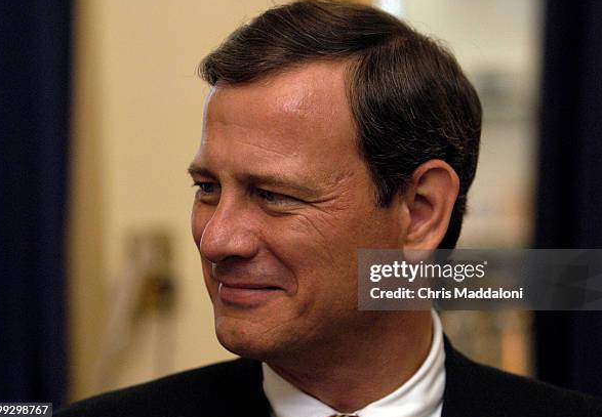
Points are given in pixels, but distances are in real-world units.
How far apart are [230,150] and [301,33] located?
254 mm

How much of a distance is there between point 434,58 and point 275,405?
0.66 meters

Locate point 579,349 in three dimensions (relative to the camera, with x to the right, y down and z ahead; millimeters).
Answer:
(701, 355, 4379)

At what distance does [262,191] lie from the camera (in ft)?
8.68

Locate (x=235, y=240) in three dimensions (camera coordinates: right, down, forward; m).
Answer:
(-0.10, 0.05, 2.56)

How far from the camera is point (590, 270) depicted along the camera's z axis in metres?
3.83

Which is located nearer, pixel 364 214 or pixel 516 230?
pixel 364 214

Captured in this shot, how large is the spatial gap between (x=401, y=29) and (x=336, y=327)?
0.60 meters

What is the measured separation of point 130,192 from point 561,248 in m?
1.68

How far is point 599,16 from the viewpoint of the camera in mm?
4300

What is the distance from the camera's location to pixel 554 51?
14.9 feet

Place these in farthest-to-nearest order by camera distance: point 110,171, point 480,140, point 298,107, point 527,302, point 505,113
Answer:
point 505,113, point 110,171, point 527,302, point 480,140, point 298,107

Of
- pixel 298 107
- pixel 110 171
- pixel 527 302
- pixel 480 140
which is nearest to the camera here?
pixel 298 107

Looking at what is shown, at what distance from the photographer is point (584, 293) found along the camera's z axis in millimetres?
3902

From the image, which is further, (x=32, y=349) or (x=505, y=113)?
(x=505, y=113)

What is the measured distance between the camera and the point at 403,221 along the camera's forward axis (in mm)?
2863

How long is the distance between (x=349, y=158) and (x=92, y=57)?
9.25 feet

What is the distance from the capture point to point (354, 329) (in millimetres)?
2776

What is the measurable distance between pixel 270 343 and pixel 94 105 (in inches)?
119

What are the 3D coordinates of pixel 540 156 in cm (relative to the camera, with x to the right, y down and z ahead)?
(63, -14, 460)

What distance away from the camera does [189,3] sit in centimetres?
557

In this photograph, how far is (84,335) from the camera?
18.0 ft

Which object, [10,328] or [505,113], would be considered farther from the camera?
[505,113]
